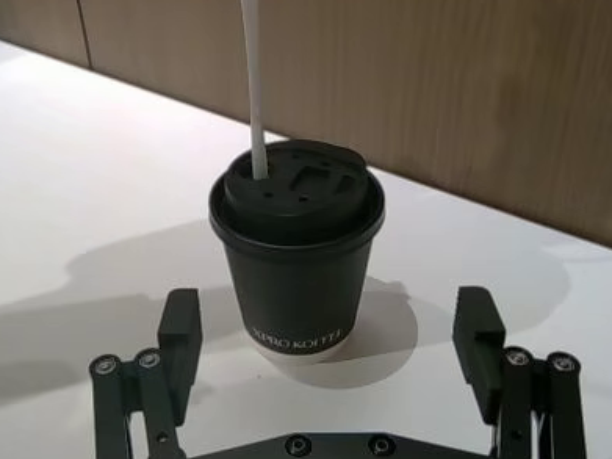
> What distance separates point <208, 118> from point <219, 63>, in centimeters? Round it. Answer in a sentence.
In the real scene, point <208, 118> and point <219, 63> are separated by 6 cm, point to point.
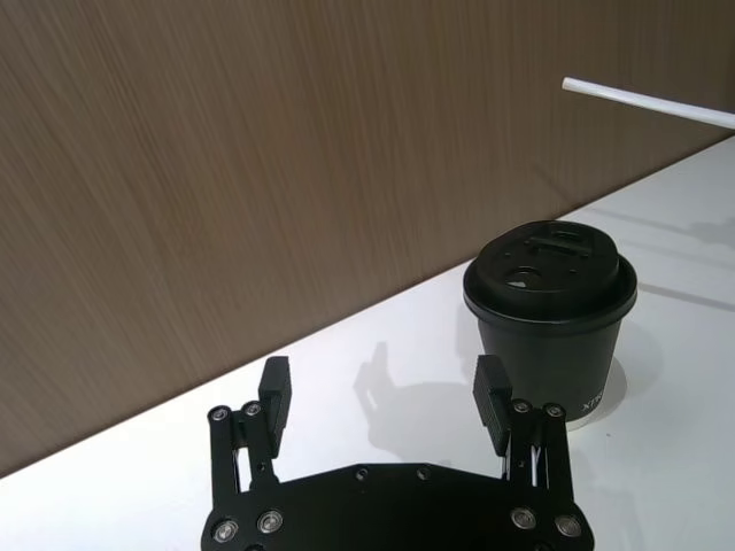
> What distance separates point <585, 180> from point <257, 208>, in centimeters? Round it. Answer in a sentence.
In the real scene, point <585, 180> and point <257, 208> are separated by 37 cm, point to point.
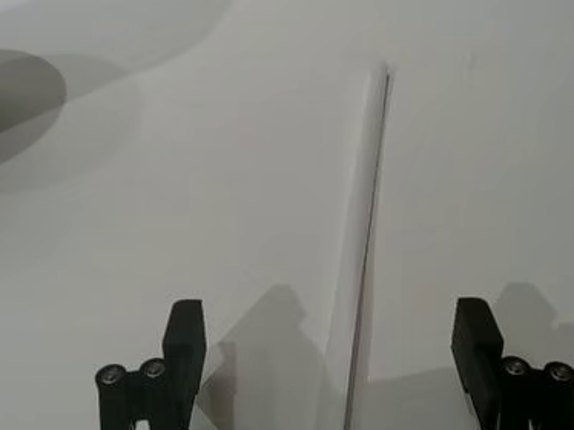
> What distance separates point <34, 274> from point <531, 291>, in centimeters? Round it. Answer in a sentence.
In the real scene, point <34, 274> and point <531, 291> are separated by 17 cm, point to point.
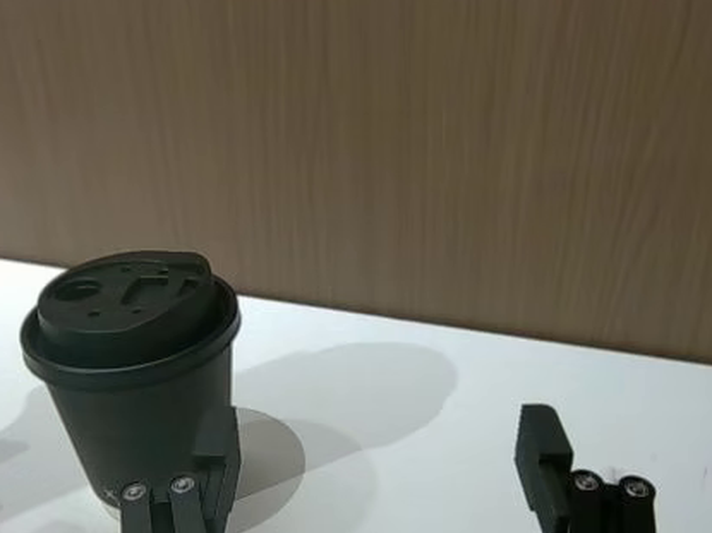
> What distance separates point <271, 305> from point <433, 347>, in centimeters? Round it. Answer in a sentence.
In the real scene, point <271, 305> and point <433, 347> are separated by 12 cm, point to point.
